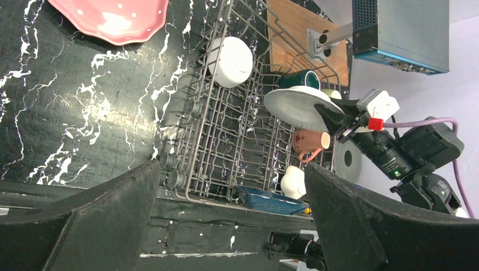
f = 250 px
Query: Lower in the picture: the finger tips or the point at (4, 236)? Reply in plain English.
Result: In the picture, the point at (4, 236) appears lower than the finger tips.
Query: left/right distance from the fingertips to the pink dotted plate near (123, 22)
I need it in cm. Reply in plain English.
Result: I'd say 18.8cm left.
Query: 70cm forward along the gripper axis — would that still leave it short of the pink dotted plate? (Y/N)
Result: N
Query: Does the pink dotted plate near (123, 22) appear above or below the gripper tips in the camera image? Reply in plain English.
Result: The pink dotted plate near (123, 22) appears above the gripper tips in the camera image.
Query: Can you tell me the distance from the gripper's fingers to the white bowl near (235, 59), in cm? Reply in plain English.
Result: 39.2cm, roughly.
